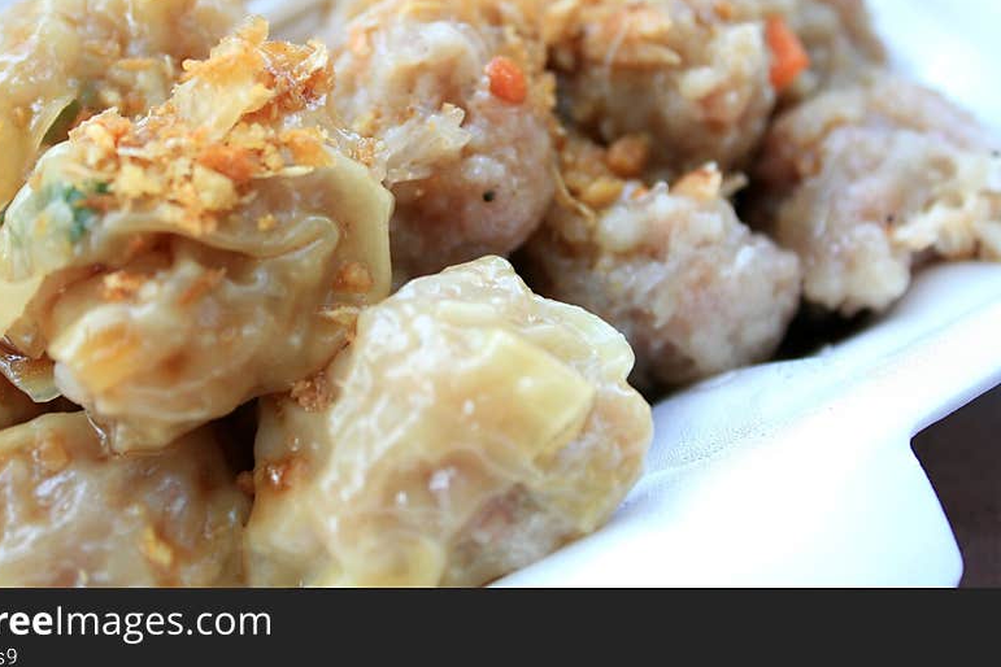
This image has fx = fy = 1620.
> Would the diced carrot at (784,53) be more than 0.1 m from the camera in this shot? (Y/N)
Y
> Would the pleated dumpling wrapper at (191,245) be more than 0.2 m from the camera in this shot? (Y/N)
N
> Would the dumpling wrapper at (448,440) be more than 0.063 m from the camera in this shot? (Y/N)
Y
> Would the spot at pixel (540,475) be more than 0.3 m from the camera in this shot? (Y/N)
N
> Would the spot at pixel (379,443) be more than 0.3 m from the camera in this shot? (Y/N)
N
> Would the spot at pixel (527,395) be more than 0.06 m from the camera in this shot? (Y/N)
Y
